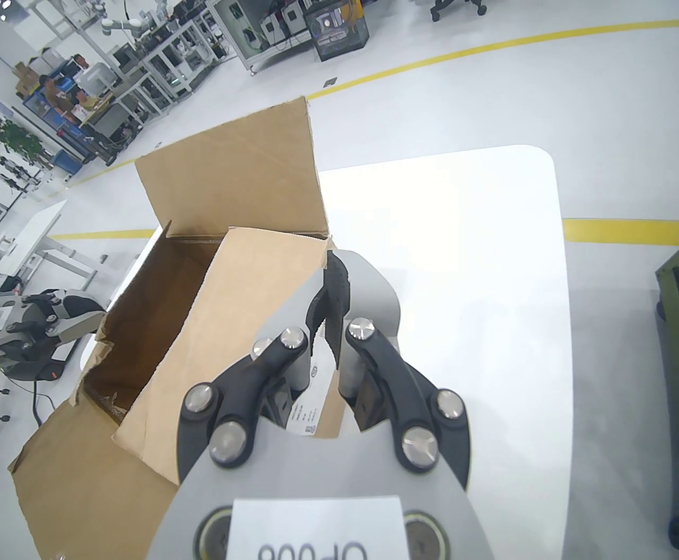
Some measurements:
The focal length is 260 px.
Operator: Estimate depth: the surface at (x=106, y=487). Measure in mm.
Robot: I'd say 208 mm.
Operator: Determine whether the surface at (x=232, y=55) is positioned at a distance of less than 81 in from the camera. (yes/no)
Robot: no
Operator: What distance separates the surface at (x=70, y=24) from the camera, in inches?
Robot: The camera is 129.7 in from the surface at (x=70, y=24).
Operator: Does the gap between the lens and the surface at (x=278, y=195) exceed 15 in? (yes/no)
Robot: no
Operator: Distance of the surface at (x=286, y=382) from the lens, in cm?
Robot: Roughly 8.3 cm from the viewpoint.
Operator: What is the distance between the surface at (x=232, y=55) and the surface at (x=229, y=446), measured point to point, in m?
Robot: About 5.576 m apart.
